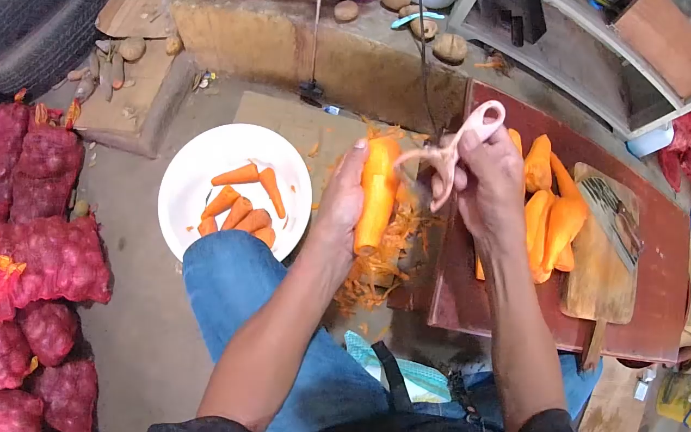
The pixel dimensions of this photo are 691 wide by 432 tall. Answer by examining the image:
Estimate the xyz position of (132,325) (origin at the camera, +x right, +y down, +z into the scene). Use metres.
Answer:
(-0.628, 0.303, 0.792)

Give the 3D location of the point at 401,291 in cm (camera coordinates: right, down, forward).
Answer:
(15.4, 20.4, 88.8)

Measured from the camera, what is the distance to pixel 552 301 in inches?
19.60

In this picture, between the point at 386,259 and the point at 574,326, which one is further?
the point at 386,259

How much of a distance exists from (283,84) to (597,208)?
873 millimetres

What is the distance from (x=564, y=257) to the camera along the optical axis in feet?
1.569

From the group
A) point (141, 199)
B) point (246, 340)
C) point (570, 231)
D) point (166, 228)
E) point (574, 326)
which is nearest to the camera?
point (246, 340)

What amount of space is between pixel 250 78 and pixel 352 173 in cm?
74.4

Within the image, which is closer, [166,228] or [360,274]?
[166,228]

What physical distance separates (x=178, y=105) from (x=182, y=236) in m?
0.428

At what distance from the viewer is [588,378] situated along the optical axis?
45.1 centimetres

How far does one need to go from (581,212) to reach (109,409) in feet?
4.245

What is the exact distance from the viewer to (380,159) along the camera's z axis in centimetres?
37.9

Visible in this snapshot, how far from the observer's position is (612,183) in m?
0.521

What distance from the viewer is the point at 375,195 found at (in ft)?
1.206

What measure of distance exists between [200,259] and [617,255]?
73.2 cm

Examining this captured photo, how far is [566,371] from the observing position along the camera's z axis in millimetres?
483

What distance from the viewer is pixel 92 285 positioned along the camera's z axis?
68.9 centimetres

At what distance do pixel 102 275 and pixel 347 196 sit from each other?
0.775m

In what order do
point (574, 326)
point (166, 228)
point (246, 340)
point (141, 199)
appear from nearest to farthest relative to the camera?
point (246, 340) → point (574, 326) → point (166, 228) → point (141, 199)

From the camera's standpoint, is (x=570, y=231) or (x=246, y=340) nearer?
(x=246, y=340)

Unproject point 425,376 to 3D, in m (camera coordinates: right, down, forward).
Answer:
(0.147, 0.289, 0.545)

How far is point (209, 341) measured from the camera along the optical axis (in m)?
0.385
